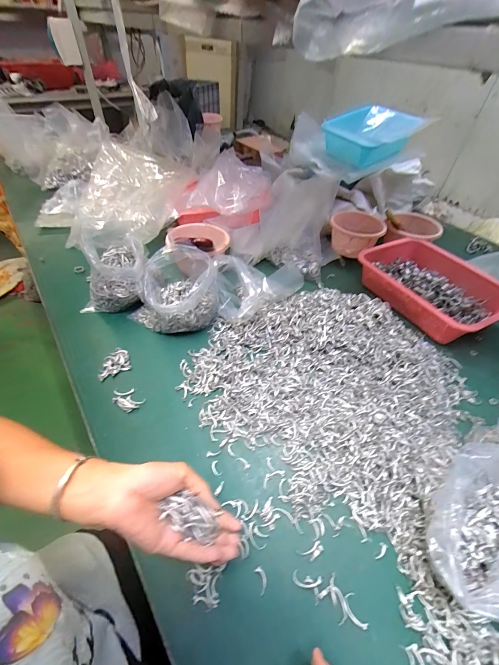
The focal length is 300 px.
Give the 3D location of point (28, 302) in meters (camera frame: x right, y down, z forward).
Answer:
(-1.204, -0.162, 1.632)

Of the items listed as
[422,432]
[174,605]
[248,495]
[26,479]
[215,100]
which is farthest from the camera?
[215,100]

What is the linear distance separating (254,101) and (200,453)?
2.645 metres

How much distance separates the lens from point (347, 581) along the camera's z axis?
0.340m

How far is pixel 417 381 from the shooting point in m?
0.506

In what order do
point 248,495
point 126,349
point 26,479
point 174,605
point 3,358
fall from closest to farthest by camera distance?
point 26,479
point 174,605
point 248,495
point 126,349
point 3,358

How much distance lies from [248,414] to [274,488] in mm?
111

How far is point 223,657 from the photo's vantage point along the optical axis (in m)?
0.300

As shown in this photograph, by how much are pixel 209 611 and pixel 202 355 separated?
1.170 feet

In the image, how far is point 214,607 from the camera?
322 millimetres

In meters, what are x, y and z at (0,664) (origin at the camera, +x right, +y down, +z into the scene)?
(-0.133, 0.178, 0.160)

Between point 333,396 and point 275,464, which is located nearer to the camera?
point 275,464

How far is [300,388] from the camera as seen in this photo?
512 millimetres

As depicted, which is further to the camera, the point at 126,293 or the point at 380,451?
the point at 126,293

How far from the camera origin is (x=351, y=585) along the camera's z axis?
0.338m

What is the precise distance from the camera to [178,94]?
42.80 inches

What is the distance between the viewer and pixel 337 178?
670 millimetres

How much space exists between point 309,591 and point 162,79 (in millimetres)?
1523

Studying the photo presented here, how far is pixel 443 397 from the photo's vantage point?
51.0 cm

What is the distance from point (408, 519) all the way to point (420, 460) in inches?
3.30

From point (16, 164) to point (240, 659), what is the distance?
1443mm

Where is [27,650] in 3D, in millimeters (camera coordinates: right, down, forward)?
(-128, 183, 173)

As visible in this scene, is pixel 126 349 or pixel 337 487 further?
pixel 126 349
